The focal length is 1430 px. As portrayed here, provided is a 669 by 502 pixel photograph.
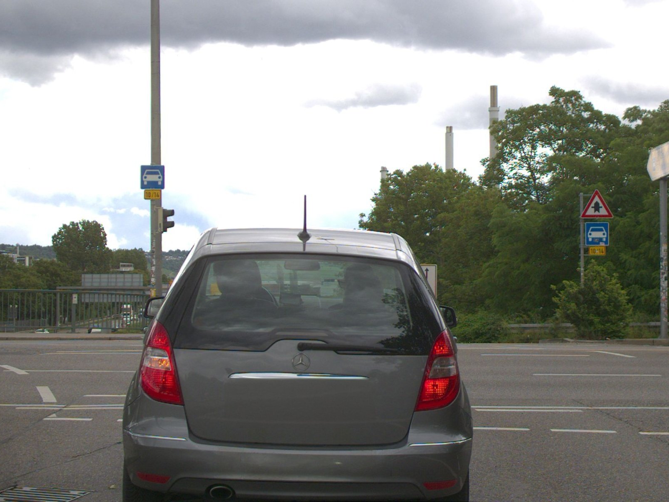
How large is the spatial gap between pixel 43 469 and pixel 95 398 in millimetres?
4214

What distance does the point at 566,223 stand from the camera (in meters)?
51.5

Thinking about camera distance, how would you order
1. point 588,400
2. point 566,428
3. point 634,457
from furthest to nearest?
1. point 588,400
2. point 566,428
3. point 634,457

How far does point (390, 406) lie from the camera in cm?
662

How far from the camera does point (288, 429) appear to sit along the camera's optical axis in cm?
655

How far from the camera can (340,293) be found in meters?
6.65

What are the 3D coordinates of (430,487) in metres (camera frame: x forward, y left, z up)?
(6.54, -0.44, -1.07)

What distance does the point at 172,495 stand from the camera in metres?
6.45

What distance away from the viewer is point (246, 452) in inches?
258

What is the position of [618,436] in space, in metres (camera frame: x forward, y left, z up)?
(11.57, -2.30, -1.49)

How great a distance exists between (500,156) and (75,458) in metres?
59.0

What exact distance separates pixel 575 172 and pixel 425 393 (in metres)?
47.5

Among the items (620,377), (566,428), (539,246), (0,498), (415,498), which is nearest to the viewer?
(415,498)

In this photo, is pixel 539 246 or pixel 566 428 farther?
pixel 539 246

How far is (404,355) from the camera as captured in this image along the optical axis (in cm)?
655

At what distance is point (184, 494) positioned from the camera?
6484 mm

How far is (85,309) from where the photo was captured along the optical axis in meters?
33.9

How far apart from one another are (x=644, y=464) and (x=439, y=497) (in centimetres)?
400

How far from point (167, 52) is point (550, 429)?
92.3 ft

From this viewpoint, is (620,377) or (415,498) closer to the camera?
(415,498)

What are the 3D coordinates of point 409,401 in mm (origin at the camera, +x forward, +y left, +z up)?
(6559, -345, -685)

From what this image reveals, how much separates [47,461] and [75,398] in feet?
12.6

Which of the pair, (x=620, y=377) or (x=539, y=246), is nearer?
(x=620, y=377)
